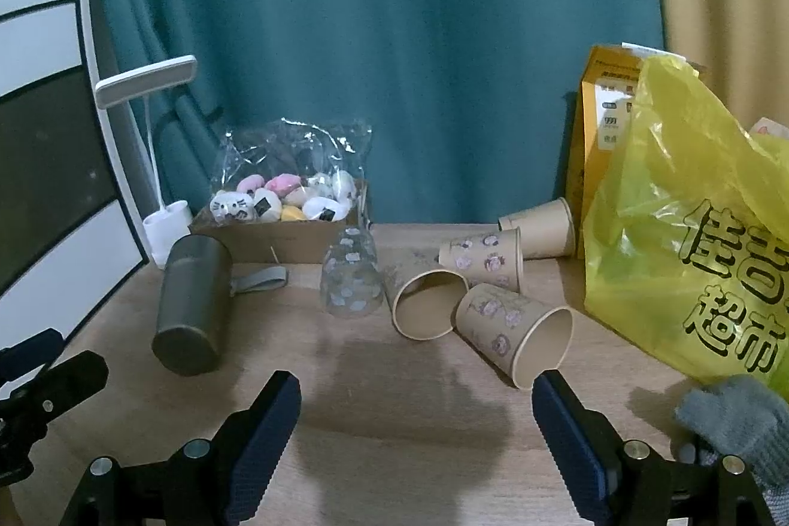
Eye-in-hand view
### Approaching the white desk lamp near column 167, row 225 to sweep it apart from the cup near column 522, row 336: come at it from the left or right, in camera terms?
Right.

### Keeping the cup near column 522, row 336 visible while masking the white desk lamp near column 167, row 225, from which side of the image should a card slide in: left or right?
Left.

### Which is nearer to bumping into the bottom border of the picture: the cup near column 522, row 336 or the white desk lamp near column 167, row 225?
The cup.

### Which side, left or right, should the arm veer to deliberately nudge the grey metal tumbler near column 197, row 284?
Left.

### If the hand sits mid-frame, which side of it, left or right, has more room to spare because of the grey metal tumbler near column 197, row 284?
Right.

